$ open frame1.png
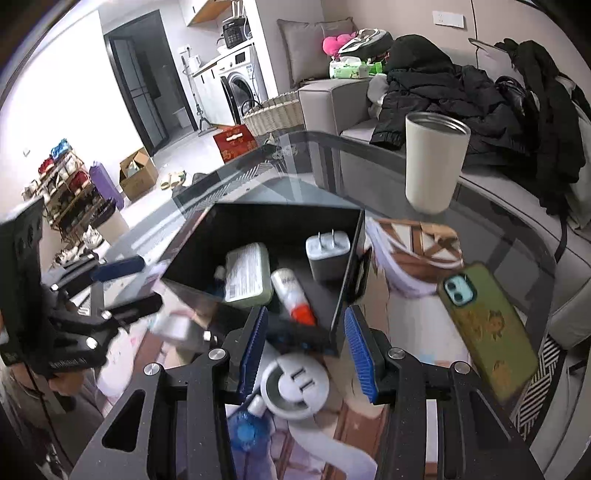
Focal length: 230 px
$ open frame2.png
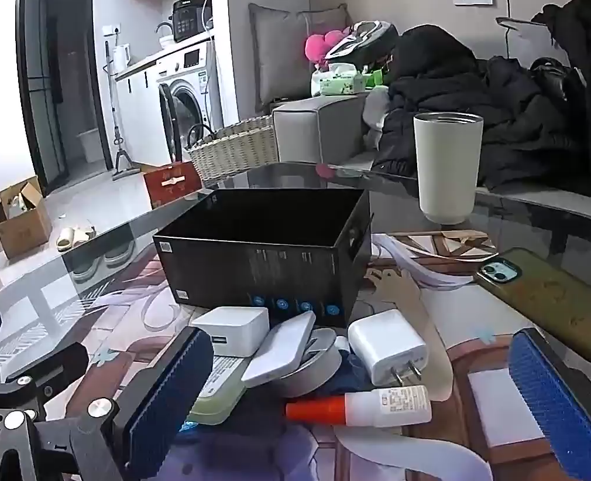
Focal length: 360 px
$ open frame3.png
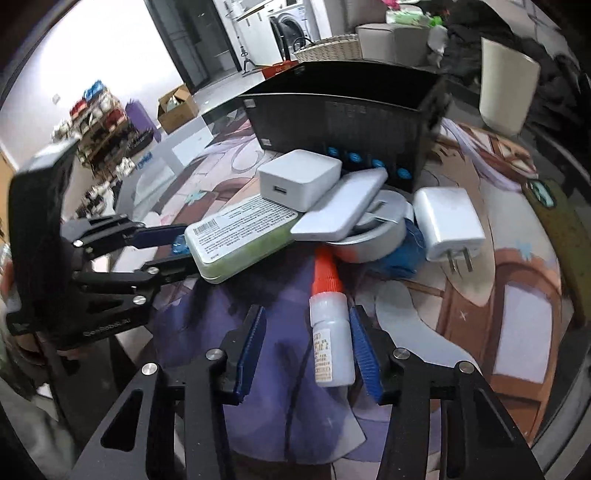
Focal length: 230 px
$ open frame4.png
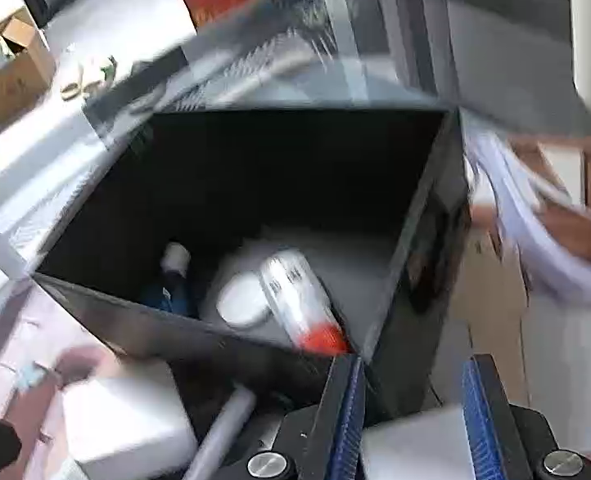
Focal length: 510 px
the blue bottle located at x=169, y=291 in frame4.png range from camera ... 26.7 cm
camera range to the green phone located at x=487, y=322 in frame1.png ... 16.4 cm
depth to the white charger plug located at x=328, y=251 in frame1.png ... 21.1 cm
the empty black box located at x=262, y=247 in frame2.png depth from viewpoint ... 26.6 cm
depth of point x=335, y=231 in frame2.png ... 33.7 cm
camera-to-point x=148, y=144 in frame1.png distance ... 211.6 cm
